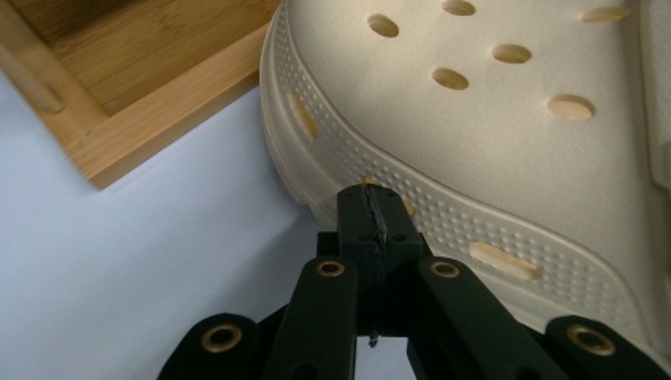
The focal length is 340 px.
[request] Under 4 centimetres from the camera, the point at (429, 173)?
[reply] No.
[request] What's the range from the camera to the point at (613, 344)? Say it as you would aloud.
[reply] Six centimetres.
[request] How far away from the viewer does the point at (420, 338) sit? Say it as you would aloud.
[reply] Seven centimetres.
[request] How much farther off is the point at (68, 331) than the point at (424, 273)? Say it as you would aloud.
[reply] Five centimetres.
[request] Tell me how far into the scene the point at (227, 189) sits, measured from the camera. Say it as you would aloud.
[reply] Fourteen centimetres.
[request] distance from camera to the point at (182, 211)? Say it as you would aloud.
[reply] Fourteen centimetres.
[request] How far is the point at (227, 189) from the point at (613, 344)? Say it as you would aloud.
[reply] Thirteen centimetres.
